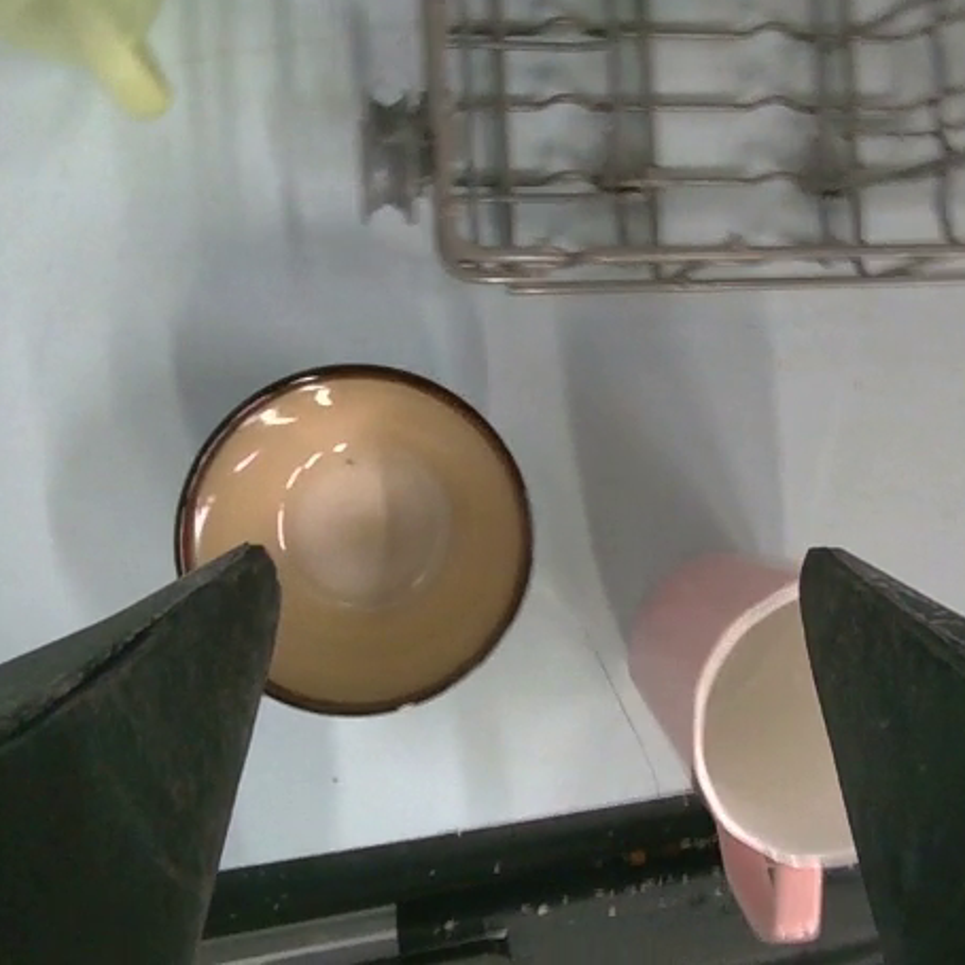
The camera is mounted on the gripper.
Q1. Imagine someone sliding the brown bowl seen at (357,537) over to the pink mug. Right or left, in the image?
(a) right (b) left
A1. a

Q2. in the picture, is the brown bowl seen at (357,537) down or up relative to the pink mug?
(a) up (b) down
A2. a

